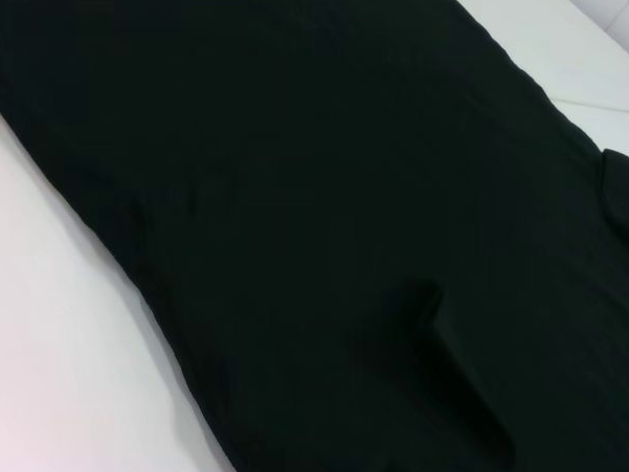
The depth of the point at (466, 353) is 30.4 centimeters.
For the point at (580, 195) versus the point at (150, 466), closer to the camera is the point at (150, 466).
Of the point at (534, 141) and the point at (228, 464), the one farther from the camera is the point at (534, 141).
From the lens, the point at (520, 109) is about 55.6 centimeters away.
